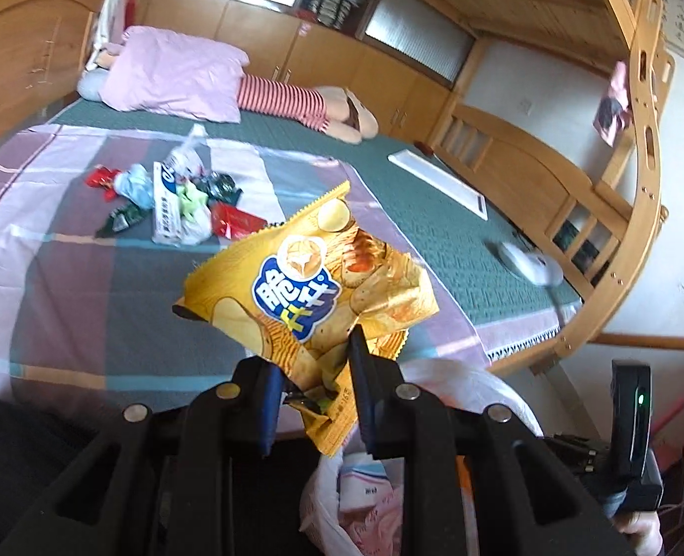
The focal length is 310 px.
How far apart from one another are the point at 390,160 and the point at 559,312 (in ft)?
2.94

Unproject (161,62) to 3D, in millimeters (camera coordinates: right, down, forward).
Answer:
(-574, -696, 677)

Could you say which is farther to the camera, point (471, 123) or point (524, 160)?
point (471, 123)

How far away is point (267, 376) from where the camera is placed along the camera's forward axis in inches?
3.40

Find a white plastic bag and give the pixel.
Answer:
(328,510)

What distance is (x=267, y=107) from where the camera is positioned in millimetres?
1032

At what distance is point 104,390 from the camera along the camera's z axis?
0.21 meters

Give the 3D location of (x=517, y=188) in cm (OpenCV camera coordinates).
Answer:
(89.8, -43.2, 131.1)

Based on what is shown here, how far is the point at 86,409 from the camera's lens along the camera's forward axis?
18.5 centimetres

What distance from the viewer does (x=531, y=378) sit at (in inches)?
44.86

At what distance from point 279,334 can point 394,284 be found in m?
0.05

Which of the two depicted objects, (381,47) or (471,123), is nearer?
(381,47)

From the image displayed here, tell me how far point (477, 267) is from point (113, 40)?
148.2 cm

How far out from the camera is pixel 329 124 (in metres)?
1.13

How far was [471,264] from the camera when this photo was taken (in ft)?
2.46

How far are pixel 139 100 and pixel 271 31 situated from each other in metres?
0.83

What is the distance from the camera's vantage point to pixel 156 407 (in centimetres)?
22.7

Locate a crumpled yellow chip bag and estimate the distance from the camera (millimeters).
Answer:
(307, 296), 107 millimeters

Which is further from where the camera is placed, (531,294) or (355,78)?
(355,78)
